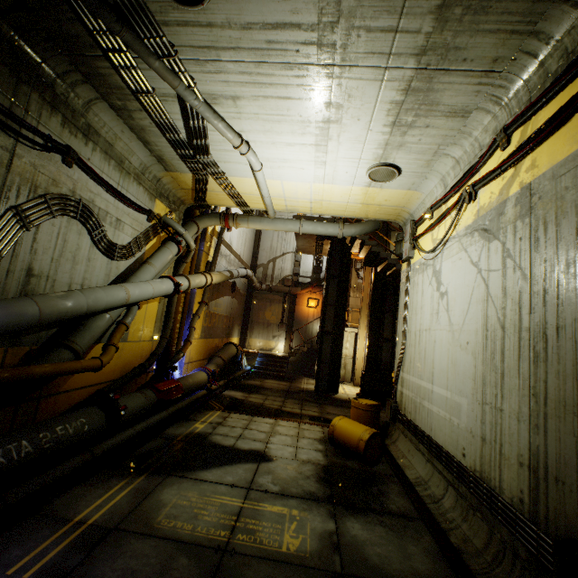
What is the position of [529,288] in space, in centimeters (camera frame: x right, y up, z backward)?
(327, 1, -392)

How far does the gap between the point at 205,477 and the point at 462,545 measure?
4.28 meters

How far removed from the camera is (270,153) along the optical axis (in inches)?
284

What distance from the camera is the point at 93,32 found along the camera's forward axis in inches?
178

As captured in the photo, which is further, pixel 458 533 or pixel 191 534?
pixel 458 533

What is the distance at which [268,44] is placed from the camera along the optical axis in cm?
447

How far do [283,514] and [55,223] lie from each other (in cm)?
677

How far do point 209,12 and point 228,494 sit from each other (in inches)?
294

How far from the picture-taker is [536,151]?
4.07 metres

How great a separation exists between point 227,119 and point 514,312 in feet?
21.0

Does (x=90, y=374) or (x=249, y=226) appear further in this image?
(x=249, y=226)

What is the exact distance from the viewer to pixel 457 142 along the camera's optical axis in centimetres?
600

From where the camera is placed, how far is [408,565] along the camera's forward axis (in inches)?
150

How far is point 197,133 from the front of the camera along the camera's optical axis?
6562 millimetres

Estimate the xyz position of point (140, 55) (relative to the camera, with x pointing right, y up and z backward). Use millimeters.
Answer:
(-2374, 3730, -4617)

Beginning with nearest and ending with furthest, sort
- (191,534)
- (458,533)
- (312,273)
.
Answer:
(191,534), (458,533), (312,273)

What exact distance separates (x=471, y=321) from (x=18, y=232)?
8163mm

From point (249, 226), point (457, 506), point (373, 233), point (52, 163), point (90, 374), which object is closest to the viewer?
point (457, 506)

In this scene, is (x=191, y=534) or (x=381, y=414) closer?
(x=191, y=534)

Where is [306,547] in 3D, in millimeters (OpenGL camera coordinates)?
(238, -3503, -3912)

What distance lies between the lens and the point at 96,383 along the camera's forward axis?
24.2 ft

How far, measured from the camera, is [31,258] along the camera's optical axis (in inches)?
211

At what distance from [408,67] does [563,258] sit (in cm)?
360
